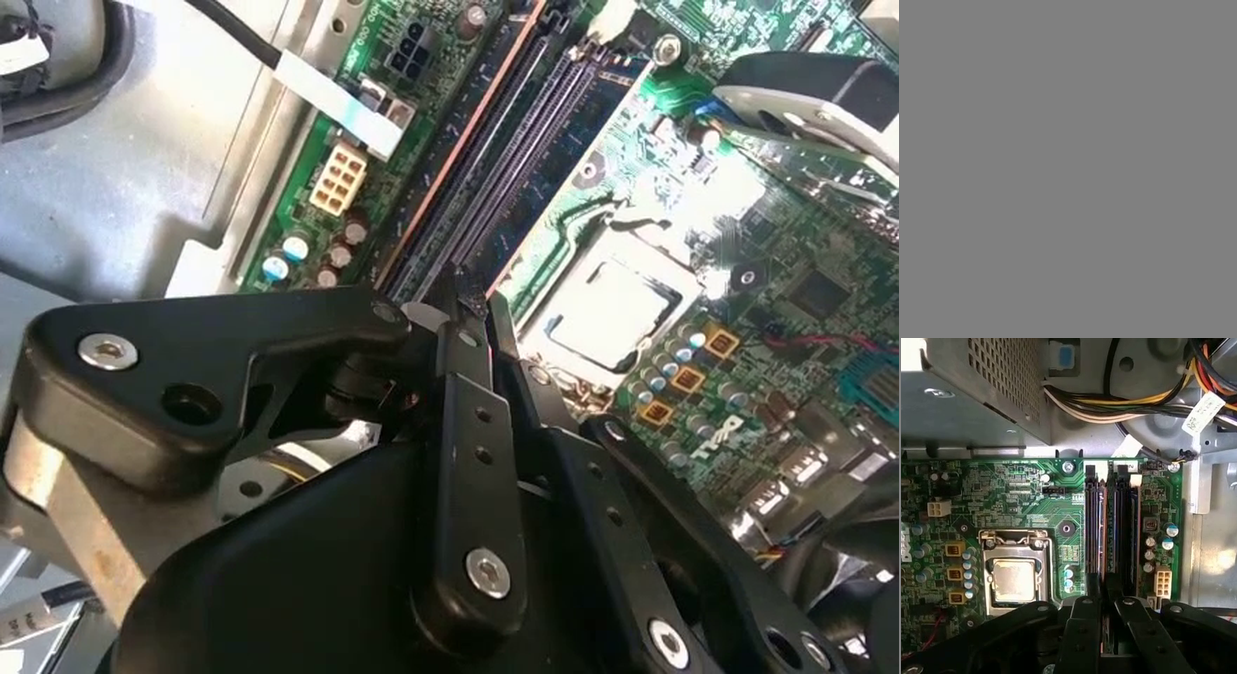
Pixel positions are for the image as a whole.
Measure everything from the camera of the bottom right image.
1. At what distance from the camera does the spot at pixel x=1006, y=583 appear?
202 mm
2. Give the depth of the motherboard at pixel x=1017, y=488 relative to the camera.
197 mm
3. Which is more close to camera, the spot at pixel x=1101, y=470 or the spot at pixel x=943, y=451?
the spot at pixel x=1101, y=470
